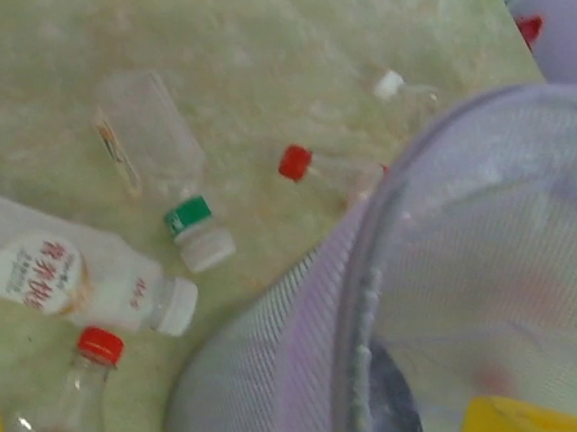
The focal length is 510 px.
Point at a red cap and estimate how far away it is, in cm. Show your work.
Pixel: (98, 343)
Opposite edges: (79, 337), (121, 352)
Span in pixels = √((121 − 79)² + (352 − 337)²) = 45 px
Actual span ≈ 2.9 cm
Distance = focal length × actual span ÷ span in pixels = 510 × 2.9 ÷ 45 = 32.9 cm
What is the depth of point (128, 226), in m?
0.413
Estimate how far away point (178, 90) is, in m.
0.480
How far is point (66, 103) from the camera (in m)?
0.435
